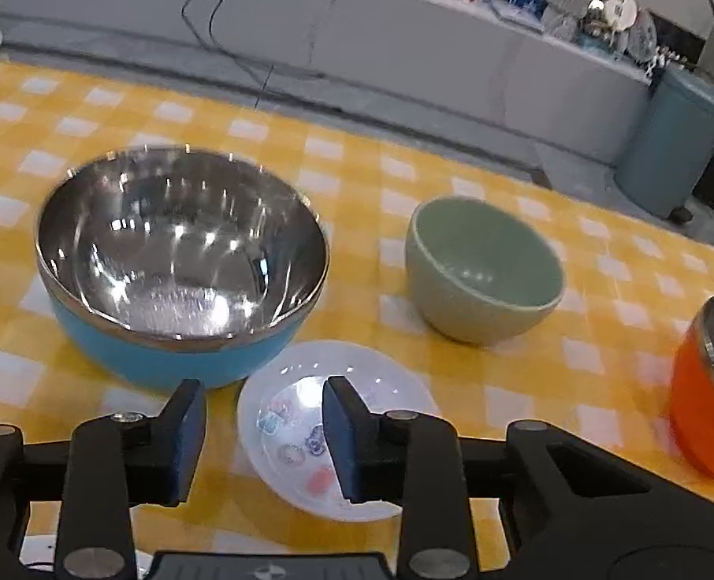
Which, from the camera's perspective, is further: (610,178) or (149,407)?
(610,178)

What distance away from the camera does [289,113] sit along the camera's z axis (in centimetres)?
133.2

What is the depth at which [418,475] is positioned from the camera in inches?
3.33

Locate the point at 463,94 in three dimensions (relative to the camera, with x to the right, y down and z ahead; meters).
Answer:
(0.308, -0.534, 1.567)

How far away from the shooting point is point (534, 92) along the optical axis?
154.9 centimetres

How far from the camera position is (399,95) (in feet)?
5.157

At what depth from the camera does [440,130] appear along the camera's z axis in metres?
1.485

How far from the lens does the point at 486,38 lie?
57.25 inches

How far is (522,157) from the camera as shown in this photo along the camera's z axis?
1527 millimetres

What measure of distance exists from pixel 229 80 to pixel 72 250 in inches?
50.07

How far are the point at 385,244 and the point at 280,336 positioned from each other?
17.5cm

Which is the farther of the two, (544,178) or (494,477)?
(544,178)

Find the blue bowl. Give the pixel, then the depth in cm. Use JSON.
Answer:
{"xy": [180, 269], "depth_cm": 26.2}

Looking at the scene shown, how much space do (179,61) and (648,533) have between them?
5.076 ft

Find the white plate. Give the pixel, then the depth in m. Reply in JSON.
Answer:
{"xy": [295, 431], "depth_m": 0.254}

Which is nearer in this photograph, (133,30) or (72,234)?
(72,234)

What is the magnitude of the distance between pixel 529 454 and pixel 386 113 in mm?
1467

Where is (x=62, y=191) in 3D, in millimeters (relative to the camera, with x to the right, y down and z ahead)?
(-125, -42, 227)

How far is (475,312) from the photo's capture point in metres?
0.292
